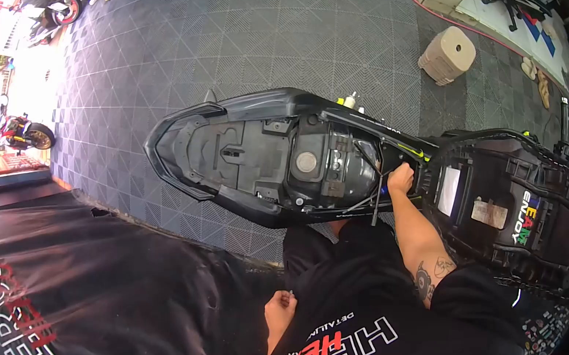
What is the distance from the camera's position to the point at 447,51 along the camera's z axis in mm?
798

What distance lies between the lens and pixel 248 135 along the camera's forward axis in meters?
0.568

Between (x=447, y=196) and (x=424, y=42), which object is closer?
(x=447, y=196)

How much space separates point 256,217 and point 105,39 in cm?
246.0

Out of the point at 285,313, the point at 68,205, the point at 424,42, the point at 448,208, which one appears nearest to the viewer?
the point at 448,208

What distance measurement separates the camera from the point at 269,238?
5.000 feet

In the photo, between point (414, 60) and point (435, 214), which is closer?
point (435, 214)

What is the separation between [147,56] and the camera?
140.7 cm

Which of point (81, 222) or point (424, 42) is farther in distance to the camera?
point (81, 222)

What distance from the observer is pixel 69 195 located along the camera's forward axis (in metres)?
1.612

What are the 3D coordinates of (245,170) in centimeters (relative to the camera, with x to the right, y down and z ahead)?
(-10.3, -1.7, 58.8)

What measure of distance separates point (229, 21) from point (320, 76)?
2.583 feet

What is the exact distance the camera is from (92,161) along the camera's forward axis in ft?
5.529

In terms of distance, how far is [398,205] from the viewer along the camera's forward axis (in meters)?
0.498

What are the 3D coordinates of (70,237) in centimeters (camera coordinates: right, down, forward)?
(-155.6, 50.0, 106.1)

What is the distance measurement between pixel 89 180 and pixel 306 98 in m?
2.408

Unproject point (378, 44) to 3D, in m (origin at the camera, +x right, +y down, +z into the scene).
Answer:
(0.620, -0.821, 1.164)

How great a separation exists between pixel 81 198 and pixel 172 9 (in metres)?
2.130

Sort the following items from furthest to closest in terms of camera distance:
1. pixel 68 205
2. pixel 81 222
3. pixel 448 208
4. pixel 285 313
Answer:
pixel 68 205, pixel 81 222, pixel 285 313, pixel 448 208

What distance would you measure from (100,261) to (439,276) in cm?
162.4

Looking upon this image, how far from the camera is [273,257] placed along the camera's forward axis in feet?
5.073

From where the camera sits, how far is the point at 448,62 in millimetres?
839

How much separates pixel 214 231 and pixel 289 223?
100.4 centimetres
